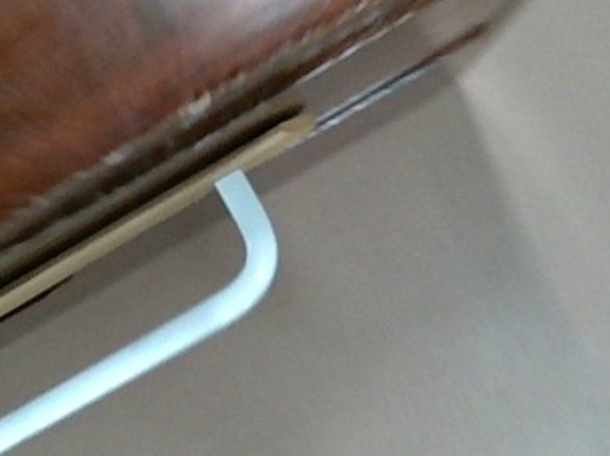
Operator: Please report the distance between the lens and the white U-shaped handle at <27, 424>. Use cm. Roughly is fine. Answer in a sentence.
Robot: The camera sees the white U-shaped handle at <27, 424> at a depth of 19 cm.
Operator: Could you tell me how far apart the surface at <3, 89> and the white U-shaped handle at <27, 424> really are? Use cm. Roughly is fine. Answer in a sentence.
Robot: A straight line from the surface at <3, 89> to the white U-shaped handle at <27, 424> would be 10 cm long.
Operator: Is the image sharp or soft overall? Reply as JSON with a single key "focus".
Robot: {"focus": "soft"}
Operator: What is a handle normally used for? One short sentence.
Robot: It's gripped by hand to pull, lift or move whatever it's attached to.
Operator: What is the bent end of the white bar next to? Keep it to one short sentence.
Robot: It's next to the thin tan strip along the edge of the reddish-brown surface.
